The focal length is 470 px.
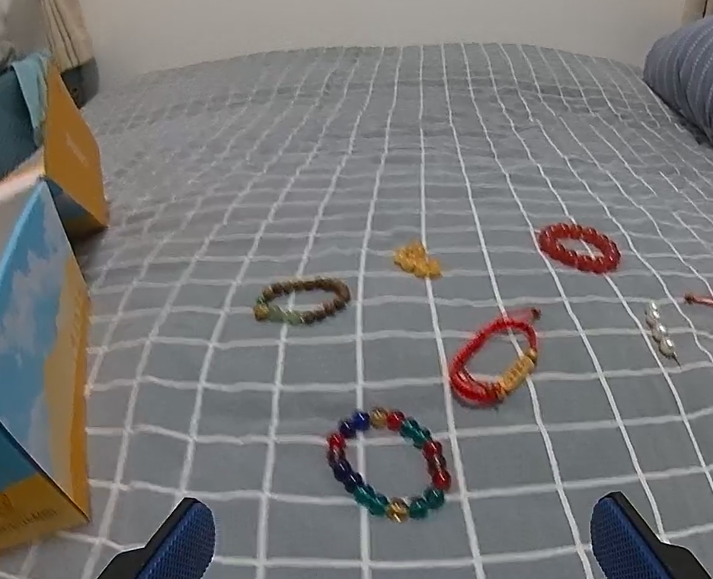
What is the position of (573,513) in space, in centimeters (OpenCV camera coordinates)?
(10.4, 10.5, 18.8)

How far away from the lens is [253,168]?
600 mm

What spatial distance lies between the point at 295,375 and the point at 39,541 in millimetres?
190

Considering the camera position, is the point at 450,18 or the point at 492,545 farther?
the point at 450,18

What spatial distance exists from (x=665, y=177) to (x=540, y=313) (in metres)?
0.434

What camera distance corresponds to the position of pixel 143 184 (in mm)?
617

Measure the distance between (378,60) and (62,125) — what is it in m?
0.821

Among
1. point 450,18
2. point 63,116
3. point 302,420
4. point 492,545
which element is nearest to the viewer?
point 492,545

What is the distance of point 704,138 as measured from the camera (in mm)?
736

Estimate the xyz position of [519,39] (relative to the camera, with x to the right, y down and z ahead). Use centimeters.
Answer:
(39.6, -67.3, 105.1)

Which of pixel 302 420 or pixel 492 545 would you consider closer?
pixel 492 545

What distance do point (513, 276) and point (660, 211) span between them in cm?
26.6

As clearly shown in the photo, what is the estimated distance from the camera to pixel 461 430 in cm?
23.7

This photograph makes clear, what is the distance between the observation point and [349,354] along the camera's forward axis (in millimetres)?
287

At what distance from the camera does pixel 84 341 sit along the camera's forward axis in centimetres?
32.1

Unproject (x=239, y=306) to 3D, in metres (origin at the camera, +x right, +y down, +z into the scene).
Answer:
(-0.086, 0.011, 0.339)

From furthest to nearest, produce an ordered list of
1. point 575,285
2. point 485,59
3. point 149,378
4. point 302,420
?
point 485,59 > point 575,285 > point 149,378 > point 302,420

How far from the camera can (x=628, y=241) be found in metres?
0.392

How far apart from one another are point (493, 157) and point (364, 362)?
1.359 feet

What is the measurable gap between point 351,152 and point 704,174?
542mm

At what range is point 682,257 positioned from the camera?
367mm

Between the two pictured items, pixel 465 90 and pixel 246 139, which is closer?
pixel 246 139

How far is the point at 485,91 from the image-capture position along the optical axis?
33.76 inches
